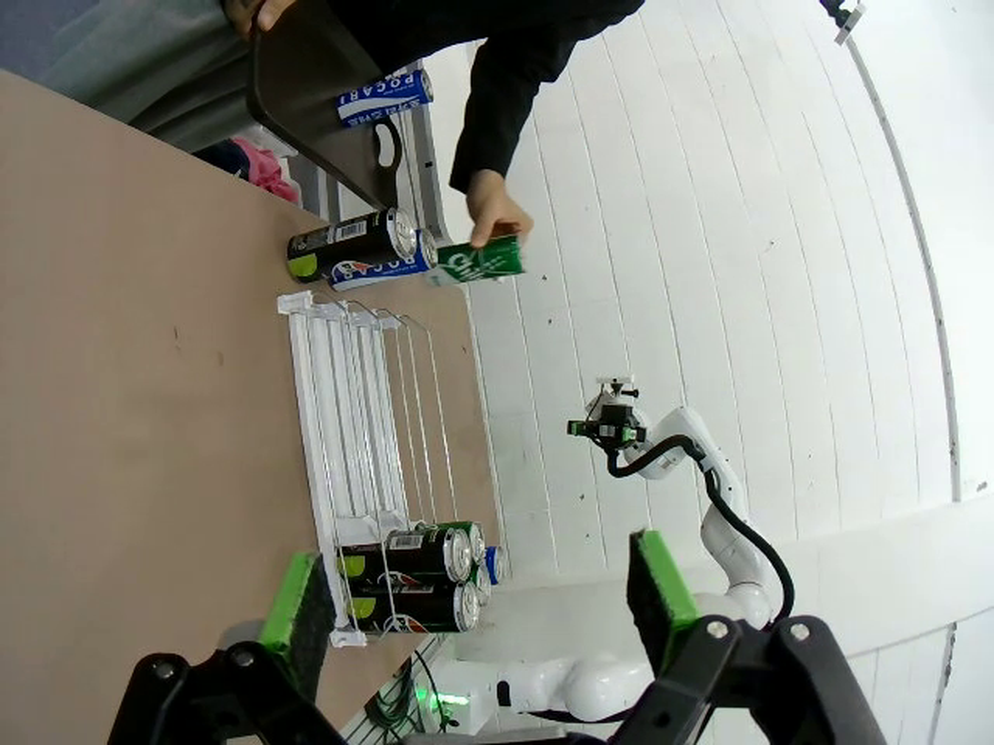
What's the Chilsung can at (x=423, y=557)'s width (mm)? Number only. 55
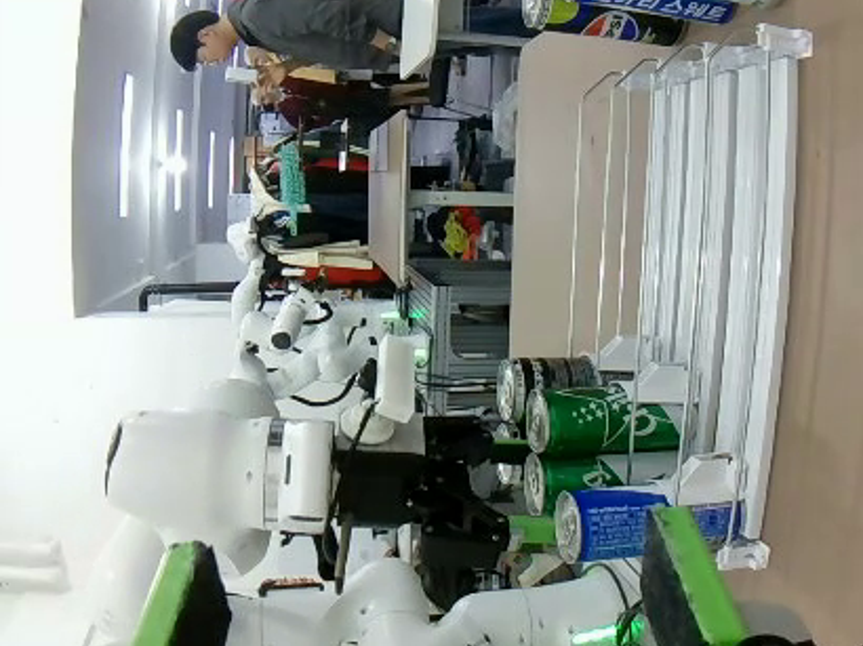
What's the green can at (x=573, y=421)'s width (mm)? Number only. 50
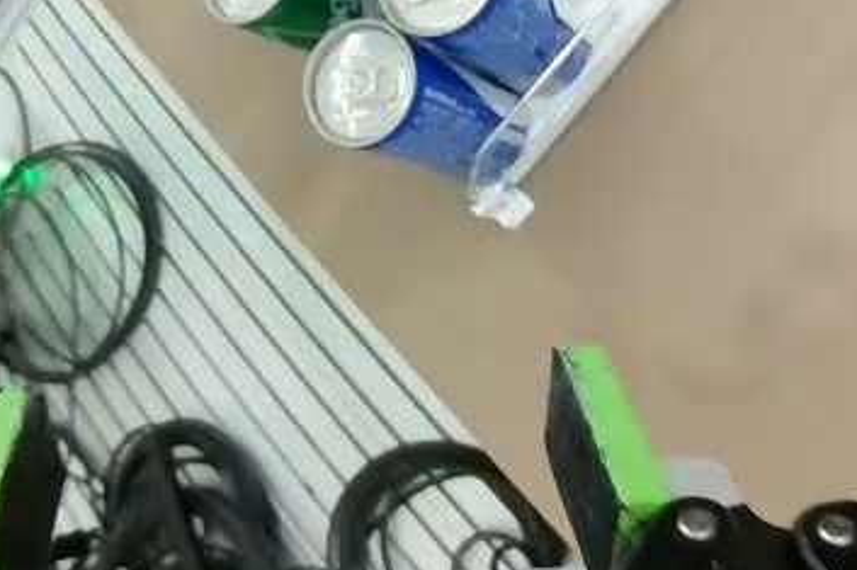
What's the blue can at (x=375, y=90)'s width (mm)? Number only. 46
